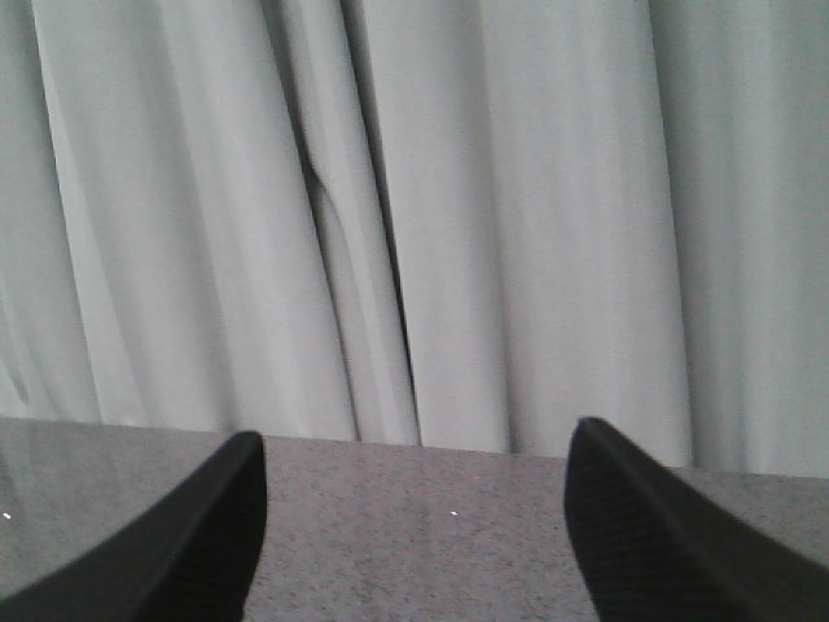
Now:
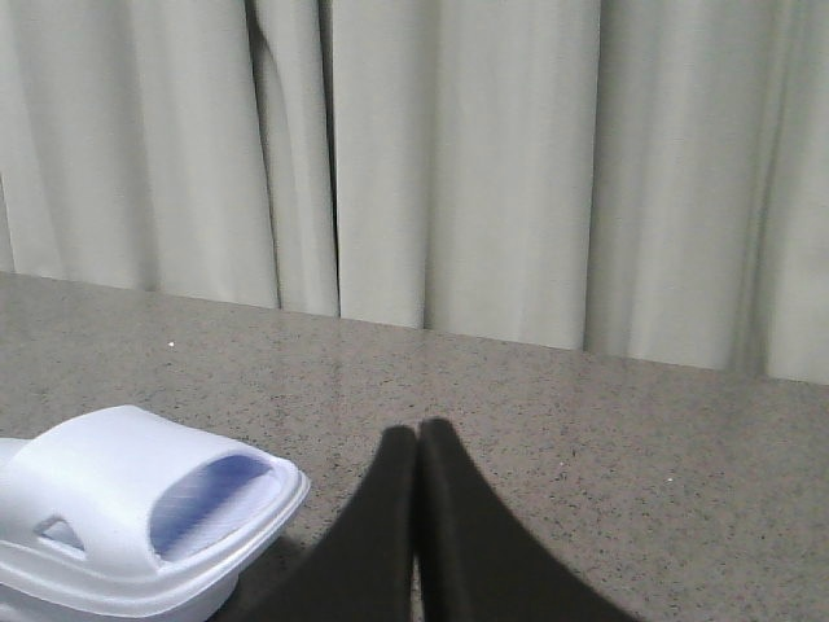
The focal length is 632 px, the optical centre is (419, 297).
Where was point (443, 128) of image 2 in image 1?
[507, 243]
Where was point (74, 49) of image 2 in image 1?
[143, 210]
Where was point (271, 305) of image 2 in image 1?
[349, 438]
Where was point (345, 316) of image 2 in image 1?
[426, 445]
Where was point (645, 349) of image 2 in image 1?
[767, 461]
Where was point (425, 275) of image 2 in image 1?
[505, 394]
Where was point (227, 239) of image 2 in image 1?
[300, 374]
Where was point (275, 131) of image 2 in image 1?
[337, 265]
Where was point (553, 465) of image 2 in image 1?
out of view
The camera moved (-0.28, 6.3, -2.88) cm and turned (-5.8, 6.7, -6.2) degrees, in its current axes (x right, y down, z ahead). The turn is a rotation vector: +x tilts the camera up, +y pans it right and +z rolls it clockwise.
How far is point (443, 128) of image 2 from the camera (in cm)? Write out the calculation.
Match in image 1: (507, 243)
Lens distortion: small
Without the rotation = (507, 243) rotated by (5.8, -6.7, 6.2) degrees = (442, 185)
Parallax in y = 185 - 128 = 57 px
Pixels from centre = 185 - 297 = -112 px
Depth = (focal length · move down - pixels from centre · move ahead) / parallax = (632 · 6.3 - (-112) · (-2.88)) / 57 = (3981.6 - 322.56) / 57 = 3659.04 / 57 = 64.2 cm
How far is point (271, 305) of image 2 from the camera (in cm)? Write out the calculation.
Match in image 1: (349, 438)
Lens distortion: small
Without the rotation = (349, 438) rotated by (5.8, -6.7, 6.2) degrees = (263, 362)
Parallax in y = 362 - 305 = 57 px
Pixels from centre = 362 - 297 = 65 px
Depth = (focal length · move down - pixels from centre · move ahead) / parallax = (632 · 6.3 - 65 · (-2.88)) / 57 = (3981.6 - (-187.2)) / 57 = 4168.8 / 57 = 73.1 cm
